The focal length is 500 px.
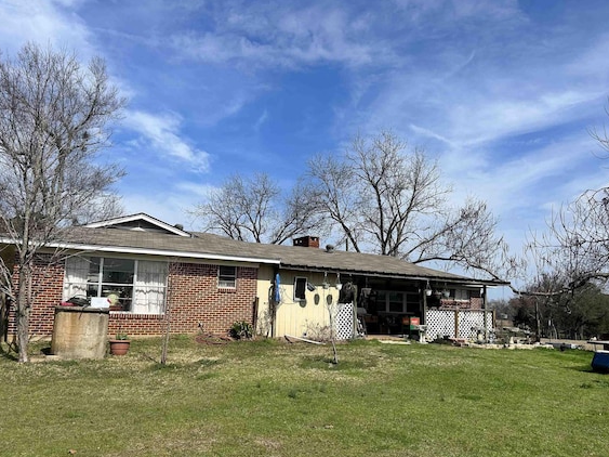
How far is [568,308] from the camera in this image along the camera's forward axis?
8.30m

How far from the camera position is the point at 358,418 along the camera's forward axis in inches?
278

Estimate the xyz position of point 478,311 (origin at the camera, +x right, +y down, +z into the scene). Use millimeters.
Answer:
(7059, 3367, 20354)

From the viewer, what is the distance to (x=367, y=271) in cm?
1829

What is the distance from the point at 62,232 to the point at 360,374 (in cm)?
793

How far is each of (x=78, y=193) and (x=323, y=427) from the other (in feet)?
30.1

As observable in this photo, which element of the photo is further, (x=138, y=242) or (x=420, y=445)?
(x=138, y=242)

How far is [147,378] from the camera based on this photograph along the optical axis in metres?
9.86

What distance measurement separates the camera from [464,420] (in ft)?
23.5

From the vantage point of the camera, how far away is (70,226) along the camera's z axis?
12.6 metres

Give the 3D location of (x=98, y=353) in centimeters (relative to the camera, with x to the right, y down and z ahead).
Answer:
(-485, 295, 1163)

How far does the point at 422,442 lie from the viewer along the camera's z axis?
6031 millimetres

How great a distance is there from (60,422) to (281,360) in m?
6.27

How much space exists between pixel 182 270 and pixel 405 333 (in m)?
9.50

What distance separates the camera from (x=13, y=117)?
11.4 metres

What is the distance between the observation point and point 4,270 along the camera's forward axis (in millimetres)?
11311

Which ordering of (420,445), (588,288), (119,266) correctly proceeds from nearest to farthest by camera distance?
1. (420,445)
2. (588,288)
3. (119,266)

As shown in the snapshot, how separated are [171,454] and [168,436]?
0.69 meters

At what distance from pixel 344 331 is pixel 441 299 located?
622cm

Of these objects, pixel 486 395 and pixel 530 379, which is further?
pixel 530 379

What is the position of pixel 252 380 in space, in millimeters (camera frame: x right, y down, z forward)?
(-1018, 2980, 9705)

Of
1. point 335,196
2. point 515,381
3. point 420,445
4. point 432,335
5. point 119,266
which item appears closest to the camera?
point 420,445

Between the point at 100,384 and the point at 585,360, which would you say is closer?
the point at 100,384
